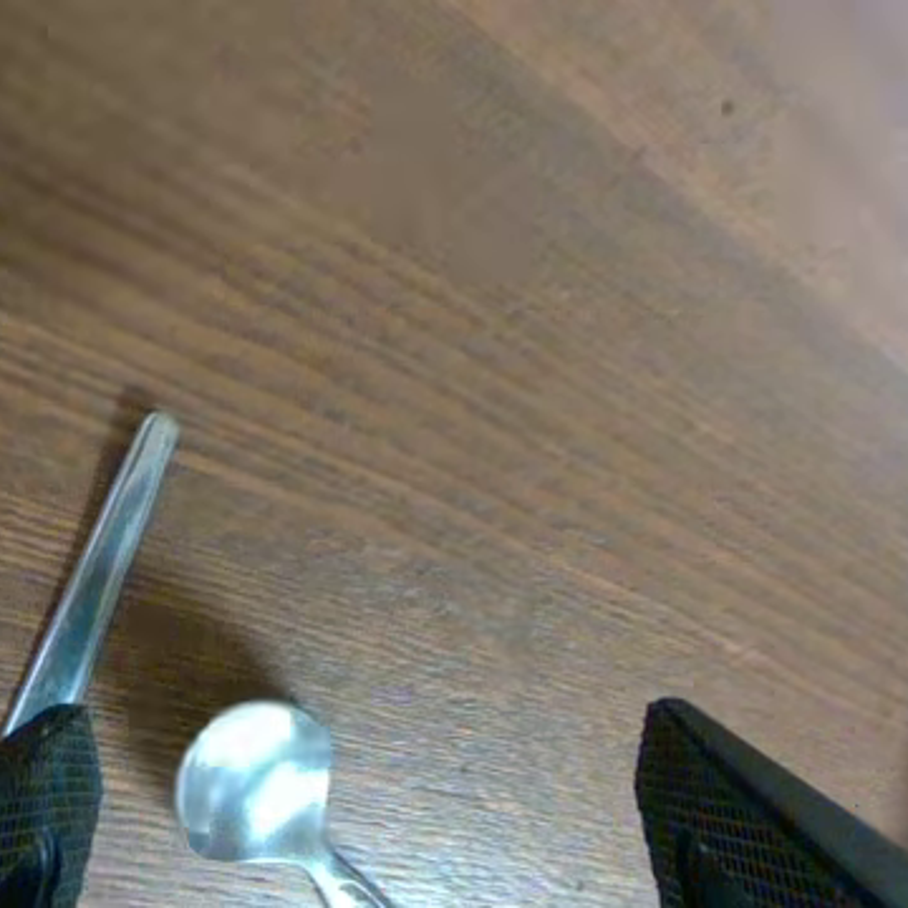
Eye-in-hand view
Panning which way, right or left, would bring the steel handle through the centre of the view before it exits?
Left
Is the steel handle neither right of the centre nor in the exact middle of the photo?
Yes
